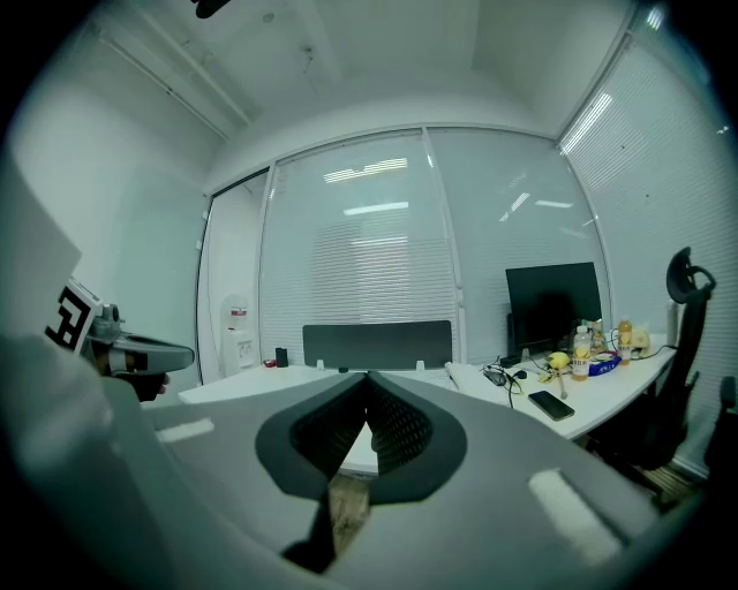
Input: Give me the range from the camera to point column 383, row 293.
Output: 0.916 meters.
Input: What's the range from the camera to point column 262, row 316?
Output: 1.056 meters.
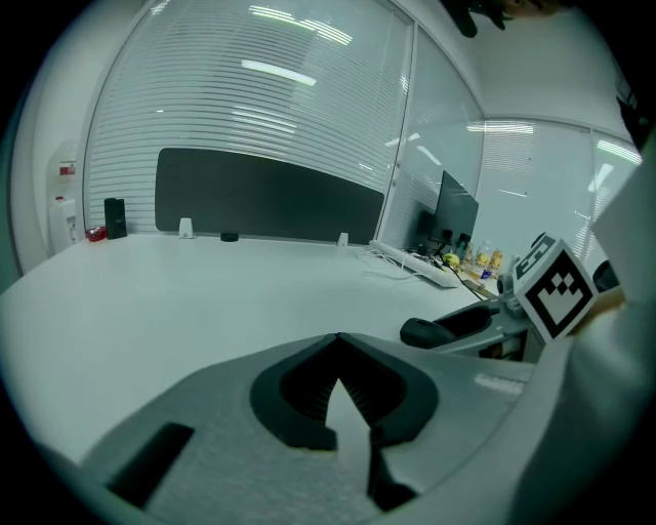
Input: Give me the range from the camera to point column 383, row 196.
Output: 0.615 meters.
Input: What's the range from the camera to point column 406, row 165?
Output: 0.658 meters.
